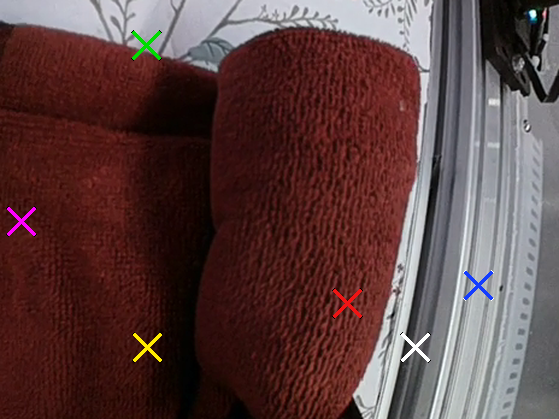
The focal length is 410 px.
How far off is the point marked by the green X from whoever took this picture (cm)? ~10.5 centimetres
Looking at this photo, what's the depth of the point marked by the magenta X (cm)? ~7.5 centimetres
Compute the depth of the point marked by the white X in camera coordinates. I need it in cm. ~20.1 centimetres
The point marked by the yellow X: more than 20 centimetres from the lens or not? no
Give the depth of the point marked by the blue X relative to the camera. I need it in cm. ~21.1 centimetres
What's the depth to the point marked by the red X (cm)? ~7.3 centimetres
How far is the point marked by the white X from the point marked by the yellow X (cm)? ~15.9 centimetres
